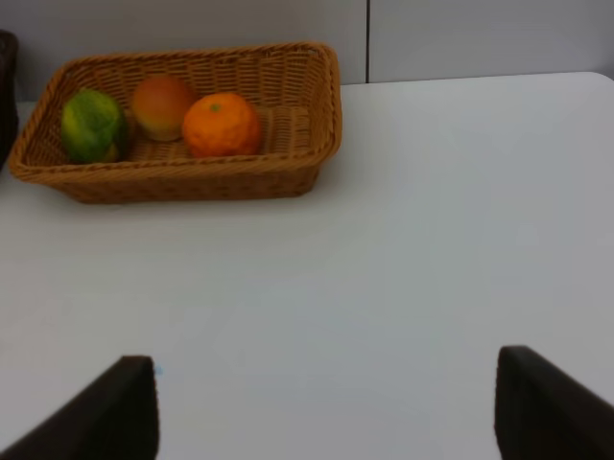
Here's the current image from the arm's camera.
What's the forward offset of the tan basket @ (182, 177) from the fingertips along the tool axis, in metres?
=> 0.38
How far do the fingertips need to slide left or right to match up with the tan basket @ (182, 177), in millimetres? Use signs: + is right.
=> -109
